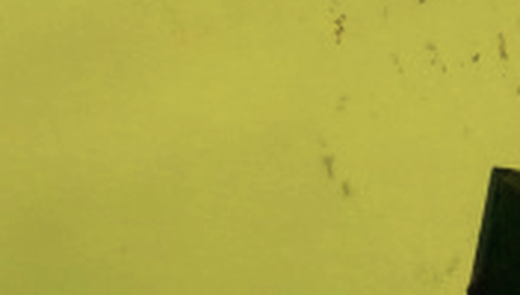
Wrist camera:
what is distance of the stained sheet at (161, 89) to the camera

I'd estimate 0.207 m.

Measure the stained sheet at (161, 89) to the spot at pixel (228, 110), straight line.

Looks like 0.023 m.

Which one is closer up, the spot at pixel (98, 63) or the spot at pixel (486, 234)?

The spot at pixel (486, 234) is the nearer one.

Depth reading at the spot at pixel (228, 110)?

I'd say 0.213 m.

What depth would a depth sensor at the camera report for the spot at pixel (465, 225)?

The depth is 0.235 m.

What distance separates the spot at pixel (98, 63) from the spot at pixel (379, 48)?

They're about 0.091 m apart.

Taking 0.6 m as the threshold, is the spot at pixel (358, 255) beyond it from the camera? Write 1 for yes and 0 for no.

0

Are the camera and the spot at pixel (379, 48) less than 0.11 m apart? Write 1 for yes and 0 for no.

0

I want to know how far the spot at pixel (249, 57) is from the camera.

0.212 m from the camera.

